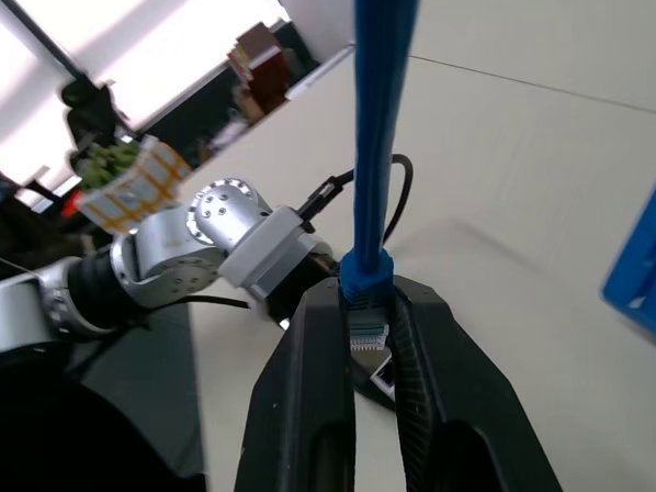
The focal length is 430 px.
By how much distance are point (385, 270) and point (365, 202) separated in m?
0.018

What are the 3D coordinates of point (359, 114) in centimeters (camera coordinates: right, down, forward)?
(0.4, -1.8, 6.1)

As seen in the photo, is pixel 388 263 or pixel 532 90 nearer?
pixel 388 263

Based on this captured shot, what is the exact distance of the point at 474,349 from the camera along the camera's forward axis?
0.070 metres

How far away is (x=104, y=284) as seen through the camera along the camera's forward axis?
30.2 centimetres

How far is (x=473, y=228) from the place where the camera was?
0.313 meters

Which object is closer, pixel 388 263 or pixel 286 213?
pixel 388 263

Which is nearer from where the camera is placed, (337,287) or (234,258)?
(337,287)

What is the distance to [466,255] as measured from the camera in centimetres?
30.0

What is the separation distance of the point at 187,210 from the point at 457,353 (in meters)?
0.263

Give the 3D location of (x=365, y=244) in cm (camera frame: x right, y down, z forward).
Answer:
(0.7, 0.0, 8.1)

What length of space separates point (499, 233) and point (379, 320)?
233mm

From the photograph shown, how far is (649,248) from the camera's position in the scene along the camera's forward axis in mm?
184

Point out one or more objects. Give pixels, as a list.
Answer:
- clear plug (365, 331)

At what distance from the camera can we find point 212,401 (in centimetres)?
33.9

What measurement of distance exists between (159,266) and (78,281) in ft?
0.226

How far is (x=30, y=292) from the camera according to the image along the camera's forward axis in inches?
12.03

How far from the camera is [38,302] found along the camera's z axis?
0.305m
